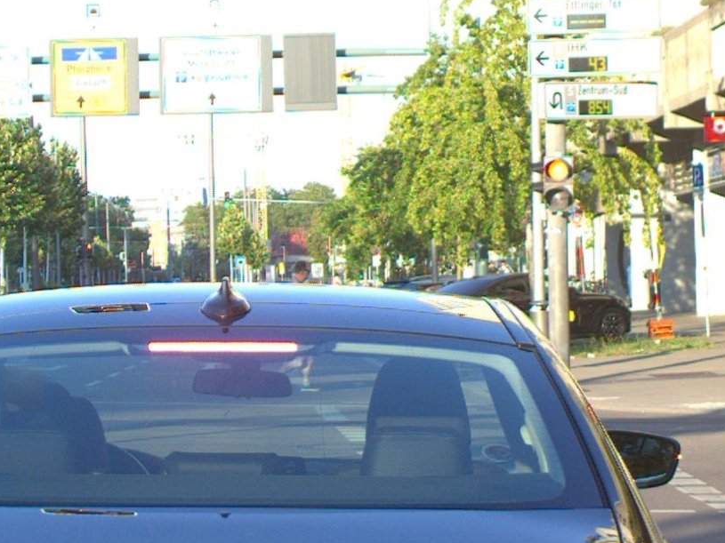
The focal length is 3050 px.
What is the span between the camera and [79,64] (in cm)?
7702

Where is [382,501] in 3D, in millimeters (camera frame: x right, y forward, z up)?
(33, 4946, -371)

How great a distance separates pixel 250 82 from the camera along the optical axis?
2953 inches

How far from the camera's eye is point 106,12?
7724 cm

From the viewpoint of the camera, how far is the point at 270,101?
246ft

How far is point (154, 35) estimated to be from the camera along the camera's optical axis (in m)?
77.1

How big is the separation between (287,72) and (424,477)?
70635mm

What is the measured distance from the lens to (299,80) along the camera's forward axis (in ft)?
246

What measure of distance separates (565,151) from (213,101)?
30.0m

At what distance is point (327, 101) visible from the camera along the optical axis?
246ft

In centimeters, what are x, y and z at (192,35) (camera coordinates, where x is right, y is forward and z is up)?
(-417, 7472, 576)

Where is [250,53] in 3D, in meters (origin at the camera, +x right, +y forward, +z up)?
(-2.75, 74.99, 5.32)

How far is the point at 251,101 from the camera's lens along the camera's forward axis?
75.0 m

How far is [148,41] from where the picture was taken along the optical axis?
7499 cm
